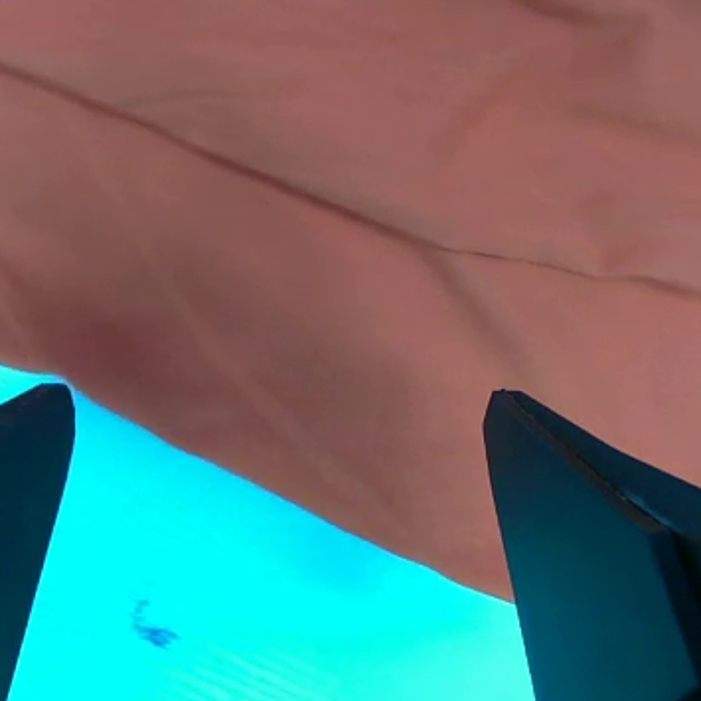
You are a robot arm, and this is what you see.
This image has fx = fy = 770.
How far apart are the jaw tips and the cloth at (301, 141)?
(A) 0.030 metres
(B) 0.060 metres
(B) 0.060 metres
